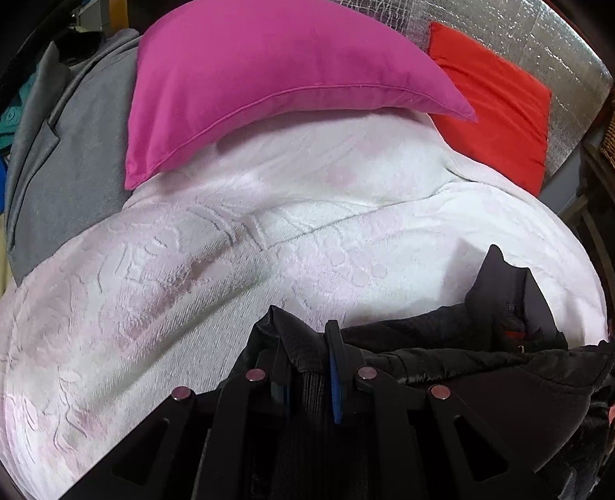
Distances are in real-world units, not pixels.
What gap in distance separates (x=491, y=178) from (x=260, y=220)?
16.03 inches

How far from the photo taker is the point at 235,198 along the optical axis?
257mm

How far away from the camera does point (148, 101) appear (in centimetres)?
13.0

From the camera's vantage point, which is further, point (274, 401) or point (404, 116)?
point (404, 116)

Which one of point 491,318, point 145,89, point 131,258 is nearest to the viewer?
point 145,89

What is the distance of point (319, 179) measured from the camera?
270 millimetres

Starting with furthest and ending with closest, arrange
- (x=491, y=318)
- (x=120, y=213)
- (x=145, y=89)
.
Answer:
(x=120, y=213)
(x=491, y=318)
(x=145, y=89)

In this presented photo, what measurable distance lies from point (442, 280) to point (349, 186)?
5.75 inches

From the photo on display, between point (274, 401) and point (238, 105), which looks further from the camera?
point (238, 105)

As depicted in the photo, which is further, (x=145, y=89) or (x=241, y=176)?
(x=241, y=176)

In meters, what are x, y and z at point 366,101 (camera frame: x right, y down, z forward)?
(0.059, -0.152, 0.207)

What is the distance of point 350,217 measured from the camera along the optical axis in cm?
25.6

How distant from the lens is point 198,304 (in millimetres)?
175

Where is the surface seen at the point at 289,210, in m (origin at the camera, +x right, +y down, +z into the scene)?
(-0.018, -0.041, 0.251)

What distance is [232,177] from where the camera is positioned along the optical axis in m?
0.267

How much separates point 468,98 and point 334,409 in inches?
24.27

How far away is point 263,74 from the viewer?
0.143 m

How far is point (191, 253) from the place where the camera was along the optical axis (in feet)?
0.670

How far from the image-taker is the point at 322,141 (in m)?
0.259

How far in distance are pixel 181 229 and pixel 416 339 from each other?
236 mm

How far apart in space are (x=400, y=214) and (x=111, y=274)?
0.321 m

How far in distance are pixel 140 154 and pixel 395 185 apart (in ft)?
0.881

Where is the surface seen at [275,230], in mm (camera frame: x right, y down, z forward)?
(-31, -19, 233)
